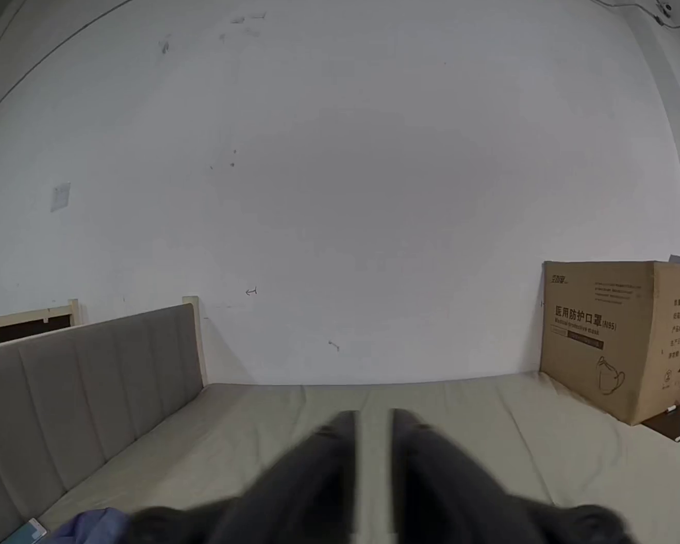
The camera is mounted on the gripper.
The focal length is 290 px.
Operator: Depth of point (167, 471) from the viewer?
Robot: approx. 52.6 centimetres
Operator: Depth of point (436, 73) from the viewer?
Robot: approx. 111.5 centimetres
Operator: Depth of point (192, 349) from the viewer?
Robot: approx. 107.6 centimetres
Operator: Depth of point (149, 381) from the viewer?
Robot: approx. 77.7 centimetres
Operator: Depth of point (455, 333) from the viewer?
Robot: approx. 111.8 centimetres
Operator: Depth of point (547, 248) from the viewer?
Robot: approx. 108.9 centimetres
